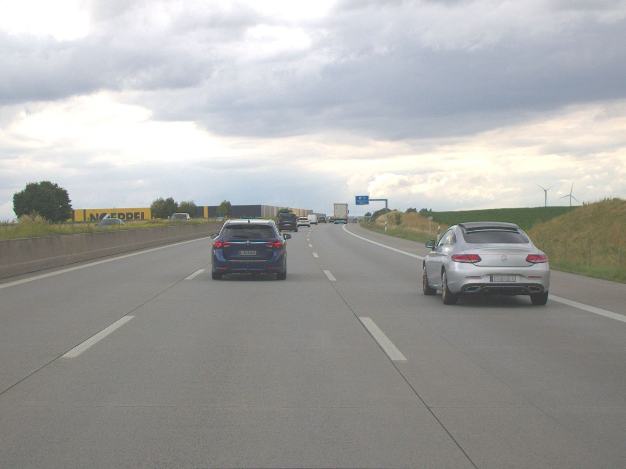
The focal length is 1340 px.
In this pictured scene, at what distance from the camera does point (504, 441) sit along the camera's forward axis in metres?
9.28

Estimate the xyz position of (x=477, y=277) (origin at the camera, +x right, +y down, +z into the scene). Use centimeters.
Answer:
(260, 68, 2115)

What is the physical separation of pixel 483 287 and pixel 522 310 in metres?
1.27

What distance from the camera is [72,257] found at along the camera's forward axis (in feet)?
133

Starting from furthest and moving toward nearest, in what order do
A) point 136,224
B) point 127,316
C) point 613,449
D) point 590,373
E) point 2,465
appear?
point 136,224 → point 127,316 → point 590,373 → point 613,449 → point 2,465

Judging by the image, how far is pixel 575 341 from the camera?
1664 centimetres

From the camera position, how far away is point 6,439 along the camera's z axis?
29.8 ft

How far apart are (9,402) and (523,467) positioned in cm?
466

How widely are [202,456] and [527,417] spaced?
9.58 feet

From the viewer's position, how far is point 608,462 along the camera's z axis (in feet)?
27.8

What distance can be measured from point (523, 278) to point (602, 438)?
37.9 feet

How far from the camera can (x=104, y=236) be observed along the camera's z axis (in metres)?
47.5

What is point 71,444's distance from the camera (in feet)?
29.4

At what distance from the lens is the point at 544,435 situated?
940cm

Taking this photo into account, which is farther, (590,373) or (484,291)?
(484,291)

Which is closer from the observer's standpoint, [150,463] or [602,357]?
[150,463]

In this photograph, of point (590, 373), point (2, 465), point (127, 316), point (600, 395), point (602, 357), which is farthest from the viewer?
point (127, 316)

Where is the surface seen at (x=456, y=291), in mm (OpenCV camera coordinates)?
(2537, 1009, 23753)

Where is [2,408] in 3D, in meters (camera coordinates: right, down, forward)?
(-2.44, 1.36, 10.50)

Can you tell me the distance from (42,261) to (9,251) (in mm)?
3652

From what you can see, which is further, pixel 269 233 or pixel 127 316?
pixel 269 233

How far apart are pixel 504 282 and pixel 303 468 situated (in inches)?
517

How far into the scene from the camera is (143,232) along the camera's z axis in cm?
5959
